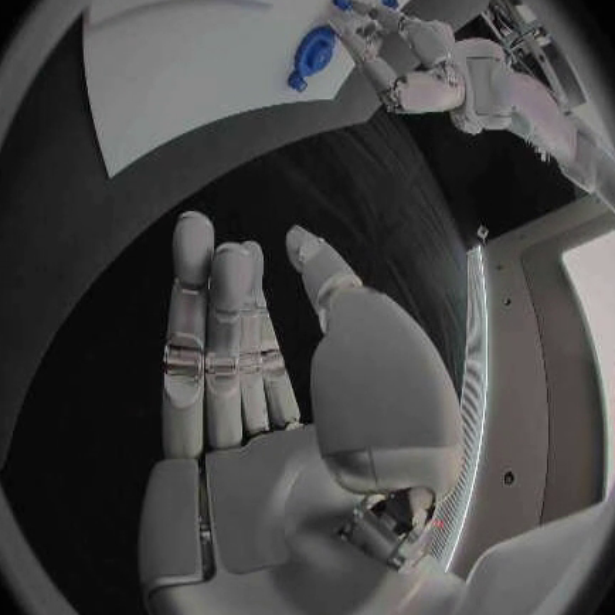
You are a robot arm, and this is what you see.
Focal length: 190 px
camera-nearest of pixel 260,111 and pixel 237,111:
pixel 237,111
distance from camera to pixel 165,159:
15.2 cm
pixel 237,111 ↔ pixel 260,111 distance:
4.5 cm
